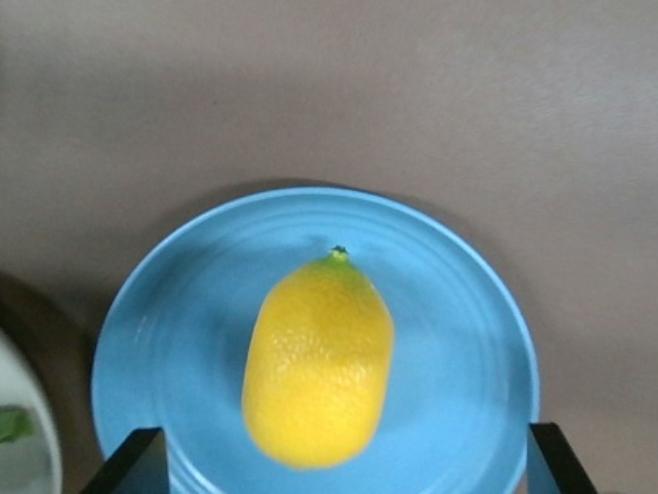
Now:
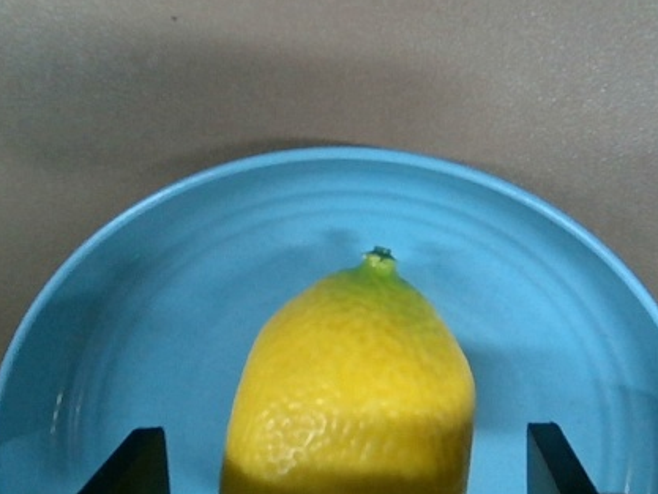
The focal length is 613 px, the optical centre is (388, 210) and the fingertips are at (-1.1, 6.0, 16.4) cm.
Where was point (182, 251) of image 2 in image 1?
[218, 245]
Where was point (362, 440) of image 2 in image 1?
[326, 349]
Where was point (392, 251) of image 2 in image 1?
[346, 248]
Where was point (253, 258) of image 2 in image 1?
[262, 250]
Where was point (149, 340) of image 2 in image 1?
[197, 296]
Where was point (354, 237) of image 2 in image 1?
[324, 239]
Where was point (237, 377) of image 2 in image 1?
[255, 316]
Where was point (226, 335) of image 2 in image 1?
[246, 293]
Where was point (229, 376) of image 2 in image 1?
[250, 315]
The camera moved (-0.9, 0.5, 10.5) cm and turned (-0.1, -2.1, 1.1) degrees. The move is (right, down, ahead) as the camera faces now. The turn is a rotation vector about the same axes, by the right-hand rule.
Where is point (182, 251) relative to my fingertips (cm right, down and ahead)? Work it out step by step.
Match in image 1: (218, 245)
Lens distortion: small
With the camera's turn undone = (218, 245) rotated by (0.1, 2.1, -1.1) degrees = (243, 247)
Disparity in x = 243 - 182 = 61 px
Pixels from centre = 243 - 388 = -145 px
Depth = (focal length * move right - pixels from centre * move ahead) / disparity = (613 * (-0.9) - (-145) * 10.5) / 61 = (-551.7 - (-1522.5)) / 61 = 970.8 / 61 = 15.9 cm
Right of the camera = (x - centre x) * depth / focal length = (182 - 388) * 15.9 / 613 = -5.3 cm
Down from the camera = (y - centre y) * depth / focal length = (251 - 210) * 15.9 / 613 = 1.1 cm
From the fingertips = (right, down, depth) - fingertips = (-5.3, 1.1, 15.9) - (-1.1, 6.0, 16.4) = (-4.2, -4.9, -0.5) cm
Between the fingers? no
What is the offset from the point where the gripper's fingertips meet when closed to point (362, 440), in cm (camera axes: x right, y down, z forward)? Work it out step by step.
Match in image 1: (326, 349)
Lens distortion: small
With the camera's turn undone = (326, 349) rotated by (0.1, 2.1, -1.1) degrees = (351, 348)
Disparity in y = 348 - 440 = -92 px
Pixels from centre = 348 - 210 = 138 px
Depth = (focal length * move down - pixels from centre * move ahead) / disparity = (613 * 0.5 - 138 * 10.5) / (-92) = (306.5 - 1449) / (-92) = -1142.5 / (-92) = 12.4 cm
Right of the camera = (x - centre x) * depth / focal length = (362 - 388) * 12.4 / 613 = -0.5 cm
Down from the camera = (y - centre y) * depth / focal length = (440 - 210) * 12.4 / 613 = 4.7 cm
From the fingertips = (right, down, depth) - fingertips = (-0.5, 4.7, 12.4) - (-1.1, 6.0, 16.4) = (0.6, -1.3, -4.0) cm
Between the fingers? maybe
